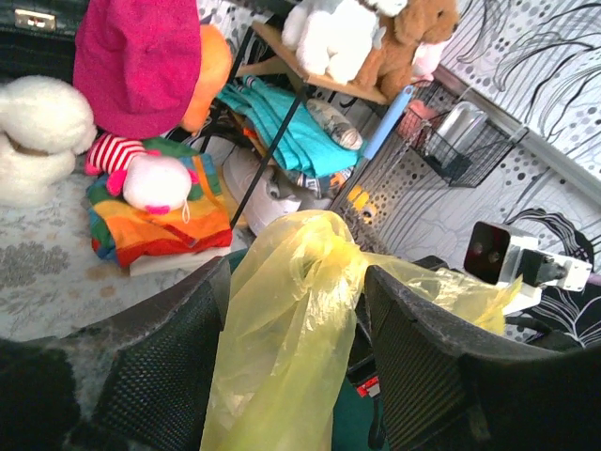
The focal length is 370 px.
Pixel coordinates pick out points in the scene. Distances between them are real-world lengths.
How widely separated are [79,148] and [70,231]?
138 millimetres

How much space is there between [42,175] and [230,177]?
1.201 feet

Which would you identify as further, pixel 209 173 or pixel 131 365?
pixel 209 173

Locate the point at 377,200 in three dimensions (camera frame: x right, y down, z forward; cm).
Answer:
(22.6, -8.9, 107.8)

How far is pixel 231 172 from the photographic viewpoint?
2.755ft

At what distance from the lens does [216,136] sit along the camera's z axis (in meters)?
0.86

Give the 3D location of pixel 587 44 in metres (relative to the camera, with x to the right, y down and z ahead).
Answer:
(0.539, -0.349, 0.679)

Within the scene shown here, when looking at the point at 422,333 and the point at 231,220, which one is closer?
the point at 422,333

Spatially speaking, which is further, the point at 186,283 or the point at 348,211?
the point at 348,211

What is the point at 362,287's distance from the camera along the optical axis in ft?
0.51

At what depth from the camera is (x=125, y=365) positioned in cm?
6.3

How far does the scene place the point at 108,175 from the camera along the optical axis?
67.2 cm

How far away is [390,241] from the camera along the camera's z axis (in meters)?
1.05

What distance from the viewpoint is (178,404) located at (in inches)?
3.59

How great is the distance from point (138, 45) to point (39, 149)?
222 mm

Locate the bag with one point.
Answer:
(282, 366)

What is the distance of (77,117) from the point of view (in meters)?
0.53

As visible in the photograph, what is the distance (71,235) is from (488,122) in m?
0.85
